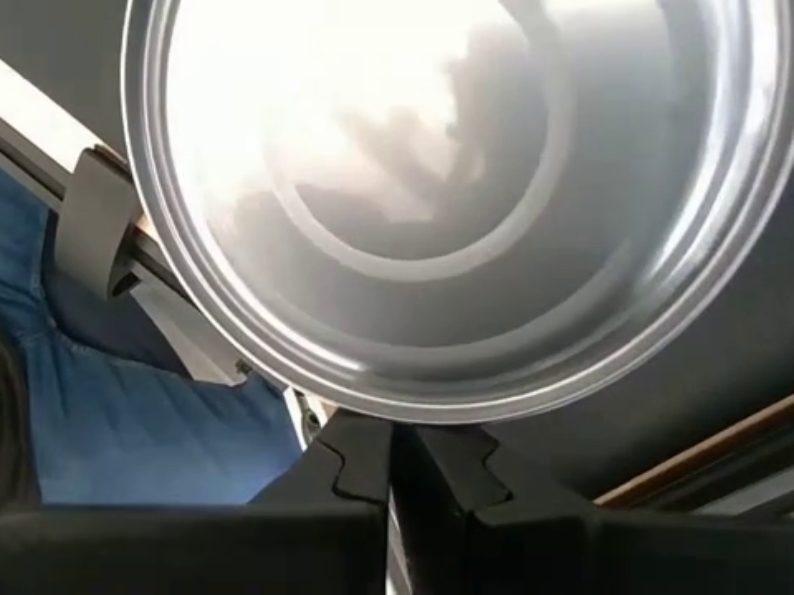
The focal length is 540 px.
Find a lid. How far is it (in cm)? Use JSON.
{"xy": [462, 180], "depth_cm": 9.9}
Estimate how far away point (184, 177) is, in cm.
9.4
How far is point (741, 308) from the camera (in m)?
0.140
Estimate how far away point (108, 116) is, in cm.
17.7
